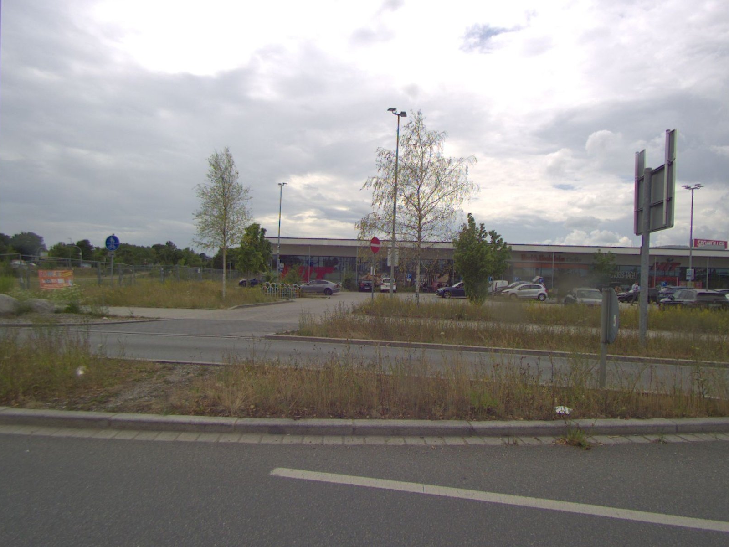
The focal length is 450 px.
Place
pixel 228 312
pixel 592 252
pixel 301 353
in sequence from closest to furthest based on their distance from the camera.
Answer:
pixel 301 353, pixel 228 312, pixel 592 252

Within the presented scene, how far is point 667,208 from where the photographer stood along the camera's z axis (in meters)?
9.80

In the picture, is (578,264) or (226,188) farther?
(578,264)

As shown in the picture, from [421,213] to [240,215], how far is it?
8.07 meters

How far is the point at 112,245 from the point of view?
1793 centimetres

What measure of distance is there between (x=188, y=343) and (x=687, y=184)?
47.1 meters

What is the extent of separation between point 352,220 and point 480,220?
7.57m

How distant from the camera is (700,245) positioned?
5791cm

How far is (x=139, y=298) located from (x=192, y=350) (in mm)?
10902

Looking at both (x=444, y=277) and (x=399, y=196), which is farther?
(x=444, y=277)

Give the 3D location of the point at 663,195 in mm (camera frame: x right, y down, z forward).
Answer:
(6574, -1643, 9980)

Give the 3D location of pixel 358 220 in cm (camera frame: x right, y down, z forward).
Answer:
(-27, -216, 1913)

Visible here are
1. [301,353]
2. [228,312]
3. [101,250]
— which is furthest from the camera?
[101,250]

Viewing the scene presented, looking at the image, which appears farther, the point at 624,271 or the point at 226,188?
the point at 624,271

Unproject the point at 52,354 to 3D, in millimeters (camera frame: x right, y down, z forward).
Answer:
(-4040, 1003, 5729)

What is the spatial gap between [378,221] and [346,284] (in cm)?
3663

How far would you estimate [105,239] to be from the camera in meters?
17.9

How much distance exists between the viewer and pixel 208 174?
20376 millimetres

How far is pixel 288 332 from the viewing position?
10.3 metres

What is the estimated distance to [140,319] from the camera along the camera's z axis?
12342mm

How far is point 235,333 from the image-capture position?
10.4m

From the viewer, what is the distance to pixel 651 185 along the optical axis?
10.7 meters

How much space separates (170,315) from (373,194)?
910cm
